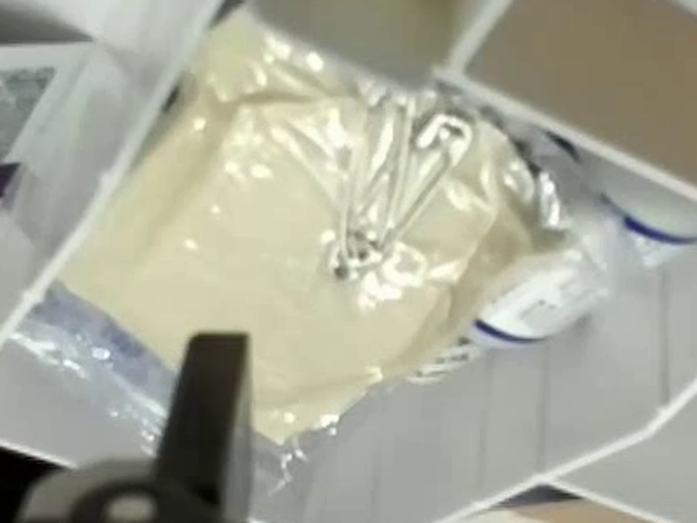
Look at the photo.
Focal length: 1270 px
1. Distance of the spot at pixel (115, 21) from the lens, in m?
0.20 metres.
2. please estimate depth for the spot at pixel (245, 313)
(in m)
0.21 metres.
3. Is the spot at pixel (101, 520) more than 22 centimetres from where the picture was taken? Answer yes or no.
No.
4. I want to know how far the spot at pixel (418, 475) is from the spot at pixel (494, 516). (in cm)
3 centimetres.
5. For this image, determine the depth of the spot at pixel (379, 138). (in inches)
7 inches.
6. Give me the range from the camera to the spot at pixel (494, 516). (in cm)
27 centimetres.
